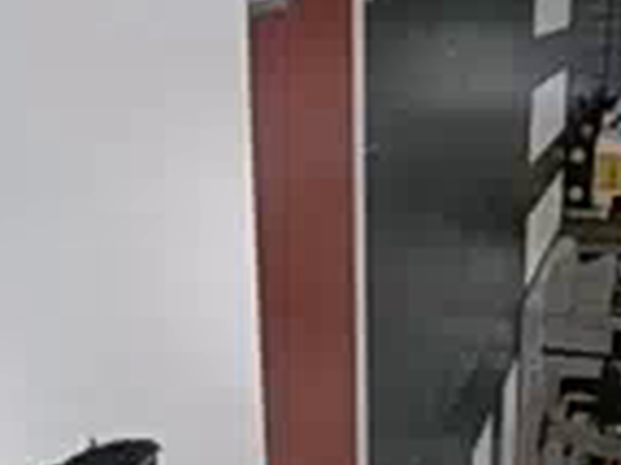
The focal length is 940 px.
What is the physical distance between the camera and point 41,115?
0.417 metres

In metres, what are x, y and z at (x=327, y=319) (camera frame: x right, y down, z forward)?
(0.069, 0.272, 3.024)

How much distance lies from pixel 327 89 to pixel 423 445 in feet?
6.021

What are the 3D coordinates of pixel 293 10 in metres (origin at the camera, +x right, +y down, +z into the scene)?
(-0.036, -0.606, 2.635)

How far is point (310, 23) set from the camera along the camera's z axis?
2737 mm

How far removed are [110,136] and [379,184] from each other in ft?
9.366

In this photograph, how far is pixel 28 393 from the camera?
0.426 metres

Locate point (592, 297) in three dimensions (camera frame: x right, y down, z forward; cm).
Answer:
(205.6, 48.3, 664.8)

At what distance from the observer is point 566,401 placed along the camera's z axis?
6757 millimetres

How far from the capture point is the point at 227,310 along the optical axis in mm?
583

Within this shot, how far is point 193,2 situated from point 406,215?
310.7 cm

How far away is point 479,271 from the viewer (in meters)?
4.774

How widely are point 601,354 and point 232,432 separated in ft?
20.716

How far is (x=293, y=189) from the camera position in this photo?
2.738m

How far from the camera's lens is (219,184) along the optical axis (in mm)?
559

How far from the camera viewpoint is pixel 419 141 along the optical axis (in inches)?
144.55
